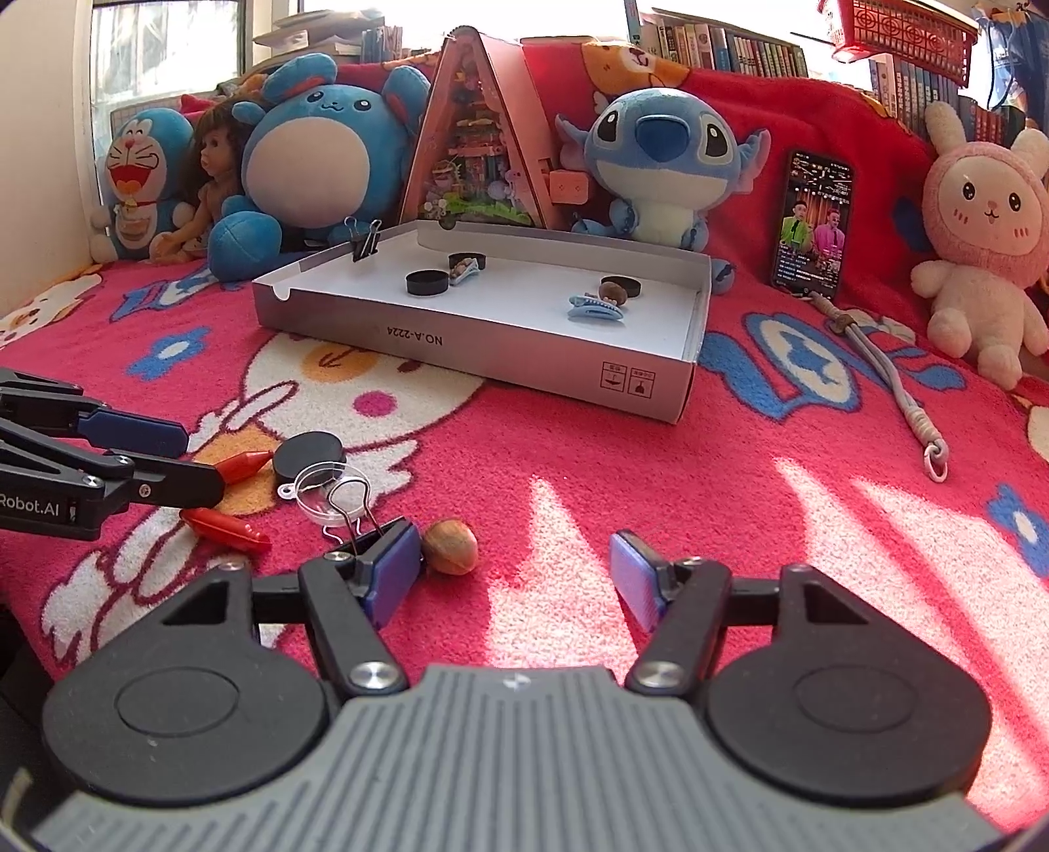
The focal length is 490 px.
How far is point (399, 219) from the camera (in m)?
0.491
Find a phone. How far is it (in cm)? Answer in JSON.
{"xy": [817, 199], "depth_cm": 40.9}
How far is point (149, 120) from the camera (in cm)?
44.9
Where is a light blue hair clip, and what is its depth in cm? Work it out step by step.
Location: (584, 306)
Opposite edges: (572, 305), (619, 308)
Size in the image = sqrt((619 - 572)**2 + (308 - 305)**2) = 47 px
Actual size ~ 3.3 cm
Depth = focal length * actual size / size in the image = 490 * 3.3 / 47 = 34.4 cm
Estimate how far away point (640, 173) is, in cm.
38.3
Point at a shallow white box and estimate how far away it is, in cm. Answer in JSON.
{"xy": [504, 326], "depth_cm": 24.5}
